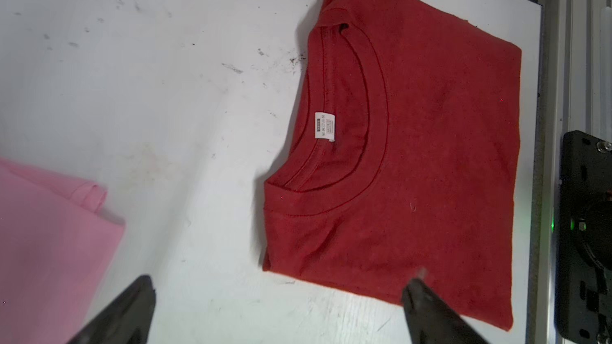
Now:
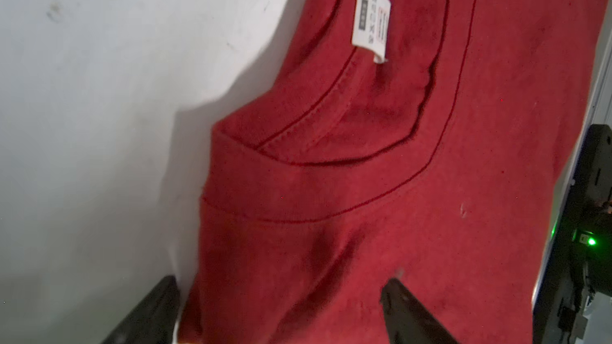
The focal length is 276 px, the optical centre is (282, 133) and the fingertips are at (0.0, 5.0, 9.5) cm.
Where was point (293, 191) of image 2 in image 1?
[300, 202]
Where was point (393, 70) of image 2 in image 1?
[339, 143]
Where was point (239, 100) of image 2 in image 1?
[274, 169]
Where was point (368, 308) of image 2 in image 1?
[351, 259]
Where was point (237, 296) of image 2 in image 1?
[283, 248]
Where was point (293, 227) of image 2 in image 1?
[302, 218]
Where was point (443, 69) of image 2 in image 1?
[372, 135]
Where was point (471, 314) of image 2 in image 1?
[441, 273]
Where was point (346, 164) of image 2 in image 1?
[323, 188]
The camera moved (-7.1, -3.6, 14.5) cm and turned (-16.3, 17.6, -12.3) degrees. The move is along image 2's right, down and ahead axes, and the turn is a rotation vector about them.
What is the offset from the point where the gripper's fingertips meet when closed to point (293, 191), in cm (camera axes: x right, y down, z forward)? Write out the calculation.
Same point in image 1: (300, 202)
Lens distortion: small
Without the rotation = (300, 202) rotated by (16.3, -17.6, 12.3) degrees = (208, 116)
Shift in x = 208 - 293 = -85 px
Pixels from centre = 208 - 282 = -74 px
Depth = (focal length * move right - pixels from centre * move ahead) / shift = (276 * (-7.1) - (-74) * 14.5) / (-85) = (-1959.6 - (-1073)) / (-85) = -886.6 / (-85) = 10.4 cm
Right of the camera ≈ 0.4 cm
Down from the camera ≈ 2.0 cm
Offset = (right, down, depth) - fingertips = (0.4, 2.0, 10.4) - (0.0, 5.0, 9.5) = (0.4, -3.0, 0.9) cm
Would the fingertips close on that exact spot? no
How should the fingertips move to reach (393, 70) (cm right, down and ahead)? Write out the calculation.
Same point in image 1: (339, 143)
Lens distortion: small
Without the rotation = (339, 143) rotated by (16.3, -17.6, 12.3) degrees = (259, 66)
Shift in x = 259 - 393 = -134 px
Pixels from centre = 259 - 282 = -23 px
Depth = (focal length * move right - pixels from centre * move ahead) / shift = (276 * (-7.1) - (-23) * 14.5) / (-134) = (-1959.6 - (-333.5)) / (-134) = -1626.1 / (-134) = 12.1 cm
Right of the camera ≈ 4.9 cm
Down from the camera ≈ -2.6 cm
Offset = (right, down, depth) - fingertips = (4.9, -2.6, 12.1) - (0.0, 5.0, 9.5) = (4.9, -7.6, 2.6) cm
Would the fingertips close on that exact spot? no
